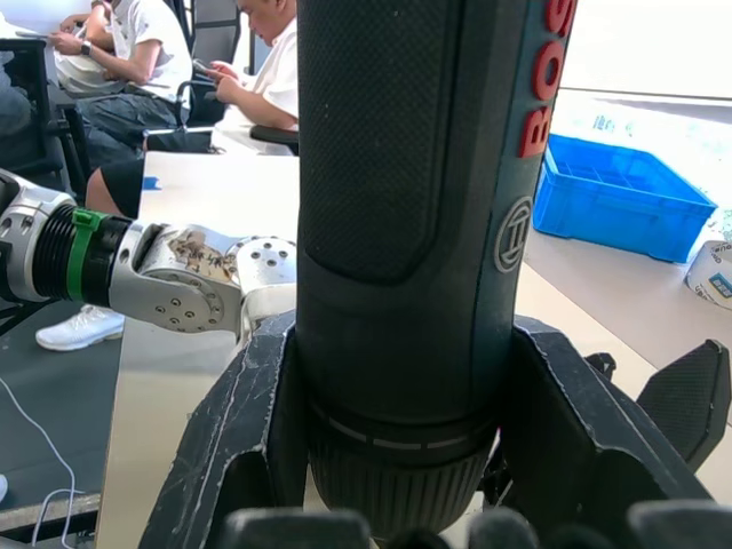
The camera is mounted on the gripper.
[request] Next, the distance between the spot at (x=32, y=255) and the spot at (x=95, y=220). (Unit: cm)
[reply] 3.7 cm.
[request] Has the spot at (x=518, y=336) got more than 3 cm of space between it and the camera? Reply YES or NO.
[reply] YES.
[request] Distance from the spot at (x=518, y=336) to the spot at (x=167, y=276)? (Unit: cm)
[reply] 22.8 cm.
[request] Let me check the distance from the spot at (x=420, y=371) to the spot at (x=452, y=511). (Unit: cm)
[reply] 3.3 cm.
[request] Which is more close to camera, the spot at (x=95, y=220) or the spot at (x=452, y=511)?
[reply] The spot at (x=452, y=511).
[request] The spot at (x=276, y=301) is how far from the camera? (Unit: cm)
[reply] 21.1 cm.
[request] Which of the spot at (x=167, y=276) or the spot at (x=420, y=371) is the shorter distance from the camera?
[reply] The spot at (x=420, y=371).
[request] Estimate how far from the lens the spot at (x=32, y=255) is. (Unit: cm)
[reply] 24.6 cm.
